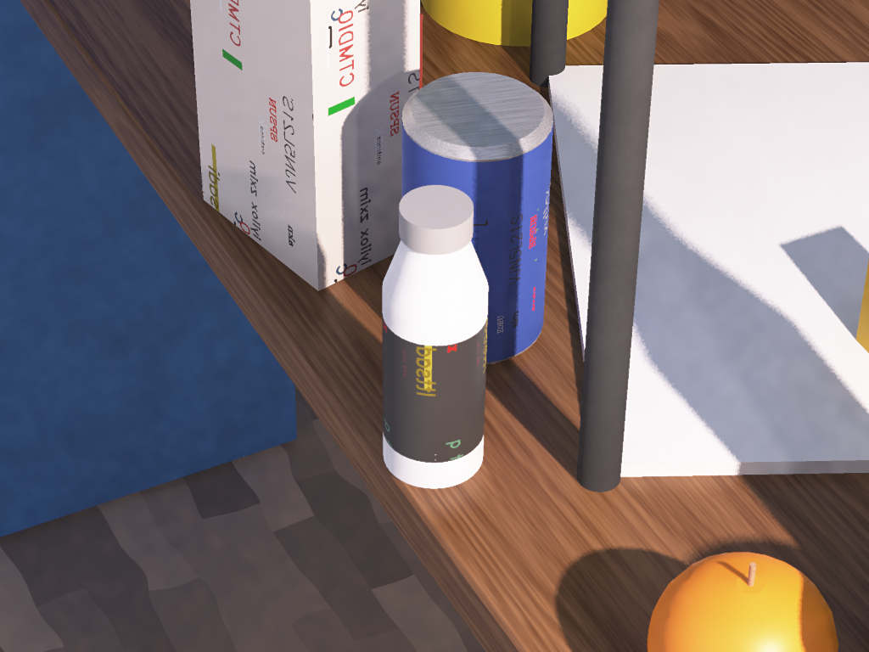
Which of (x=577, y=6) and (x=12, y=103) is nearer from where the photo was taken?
(x=577, y=6)

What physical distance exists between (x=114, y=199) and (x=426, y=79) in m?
0.770

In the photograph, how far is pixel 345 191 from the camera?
3.608ft

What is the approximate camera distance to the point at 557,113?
122.9 cm

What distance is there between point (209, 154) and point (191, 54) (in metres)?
0.145

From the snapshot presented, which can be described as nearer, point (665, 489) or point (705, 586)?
point (705, 586)

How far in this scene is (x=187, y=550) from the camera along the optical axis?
7.043 ft

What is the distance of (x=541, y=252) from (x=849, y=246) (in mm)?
173

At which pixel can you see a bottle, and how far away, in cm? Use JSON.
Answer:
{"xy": [434, 342], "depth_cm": 96.8}

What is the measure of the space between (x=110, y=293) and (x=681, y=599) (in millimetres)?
1223

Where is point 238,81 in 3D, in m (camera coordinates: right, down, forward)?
(-0.091, -0.114, 1.101)

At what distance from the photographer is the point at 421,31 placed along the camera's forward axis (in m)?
1.235

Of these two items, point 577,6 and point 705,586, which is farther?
point 577,6

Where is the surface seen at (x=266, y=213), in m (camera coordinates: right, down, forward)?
(-0.081, -0.054, 1.133)

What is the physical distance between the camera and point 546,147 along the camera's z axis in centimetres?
102.4

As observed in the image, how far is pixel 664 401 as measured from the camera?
1054 mm

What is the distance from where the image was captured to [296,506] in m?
2.193

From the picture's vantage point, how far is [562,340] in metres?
1.098
